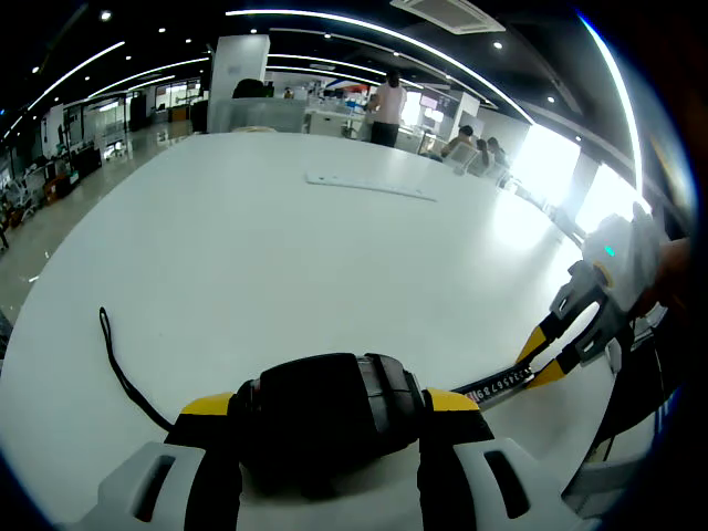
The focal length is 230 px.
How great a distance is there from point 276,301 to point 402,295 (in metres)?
0.124

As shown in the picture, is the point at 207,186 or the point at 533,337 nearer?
the point at 533,337

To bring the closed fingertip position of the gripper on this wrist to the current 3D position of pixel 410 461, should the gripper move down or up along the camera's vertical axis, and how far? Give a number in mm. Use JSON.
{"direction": "down", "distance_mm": 63}

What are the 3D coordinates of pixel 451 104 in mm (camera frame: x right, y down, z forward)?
(1716, -2709, 2557)

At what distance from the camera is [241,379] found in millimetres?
140

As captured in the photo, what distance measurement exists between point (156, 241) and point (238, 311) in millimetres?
159

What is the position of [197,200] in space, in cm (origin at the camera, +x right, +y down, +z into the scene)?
(-21.9, -12.1, 29.7)

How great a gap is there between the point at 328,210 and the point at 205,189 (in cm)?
21.5

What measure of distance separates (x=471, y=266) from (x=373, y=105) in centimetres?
285.1

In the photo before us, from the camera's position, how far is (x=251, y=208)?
0.992 ft

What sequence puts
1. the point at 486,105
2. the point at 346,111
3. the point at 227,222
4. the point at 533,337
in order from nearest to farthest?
the point at 533,337, the point at 227,222, the point at 346,111, the point at 486,105

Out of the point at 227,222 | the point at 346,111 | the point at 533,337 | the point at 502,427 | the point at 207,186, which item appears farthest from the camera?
the point at 346,111

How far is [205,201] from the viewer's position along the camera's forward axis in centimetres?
29.8

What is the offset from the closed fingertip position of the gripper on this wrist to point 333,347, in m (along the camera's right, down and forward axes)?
(-0.009, -0.007, 0.060)

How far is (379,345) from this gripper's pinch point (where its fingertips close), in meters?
0.075

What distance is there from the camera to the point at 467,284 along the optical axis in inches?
10.77

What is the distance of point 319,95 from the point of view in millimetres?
4212

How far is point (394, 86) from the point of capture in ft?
6.548

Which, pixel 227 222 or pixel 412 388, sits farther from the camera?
pixel 227 222

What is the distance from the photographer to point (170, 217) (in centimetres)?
25.6

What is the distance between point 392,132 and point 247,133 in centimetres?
224.1

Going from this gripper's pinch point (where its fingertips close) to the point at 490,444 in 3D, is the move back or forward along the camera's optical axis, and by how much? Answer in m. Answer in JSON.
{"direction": "back", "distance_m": 0.062}

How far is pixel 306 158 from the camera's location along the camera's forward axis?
53.1cm

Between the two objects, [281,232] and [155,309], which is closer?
[155,309]

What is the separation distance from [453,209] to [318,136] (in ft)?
2.117

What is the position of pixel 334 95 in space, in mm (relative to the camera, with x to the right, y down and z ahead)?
(-136, -4266, 4200)

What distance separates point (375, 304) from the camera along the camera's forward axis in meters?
0.218
